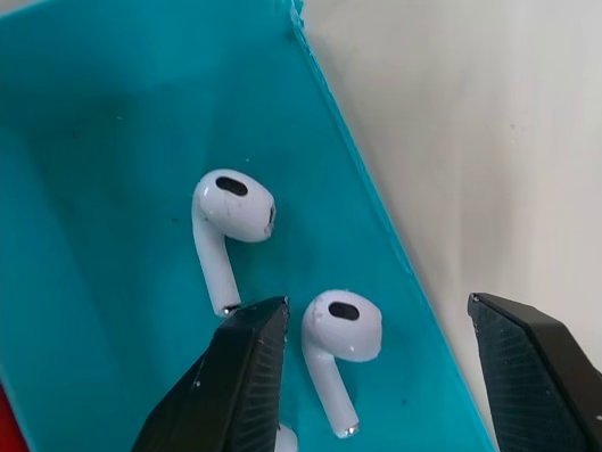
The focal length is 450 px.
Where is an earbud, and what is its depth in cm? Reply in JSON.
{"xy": [343, 323], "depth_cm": 11.7}
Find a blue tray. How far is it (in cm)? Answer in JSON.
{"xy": [82, 298], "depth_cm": 13.8}
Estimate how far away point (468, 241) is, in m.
0.158
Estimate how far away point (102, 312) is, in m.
0.139
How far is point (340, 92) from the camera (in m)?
0.161
